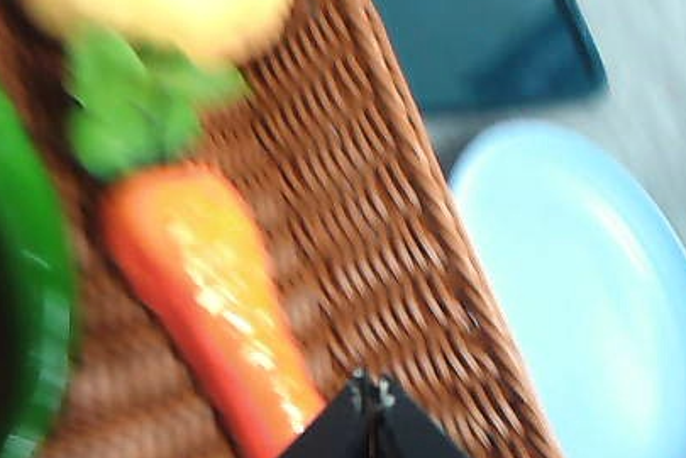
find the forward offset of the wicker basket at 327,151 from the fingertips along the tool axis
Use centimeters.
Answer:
16.4 centimeters.
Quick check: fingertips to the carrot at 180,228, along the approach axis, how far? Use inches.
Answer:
3.8 inches.
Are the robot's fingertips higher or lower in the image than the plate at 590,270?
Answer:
Lower.
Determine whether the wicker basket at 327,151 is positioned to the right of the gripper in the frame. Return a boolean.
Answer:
False
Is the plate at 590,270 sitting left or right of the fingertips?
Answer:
Right.
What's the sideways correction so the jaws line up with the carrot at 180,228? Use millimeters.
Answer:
55 millimeters left.
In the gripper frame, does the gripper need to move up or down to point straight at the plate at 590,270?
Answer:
Down.
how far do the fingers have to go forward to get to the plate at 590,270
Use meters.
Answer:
0.270 meters.
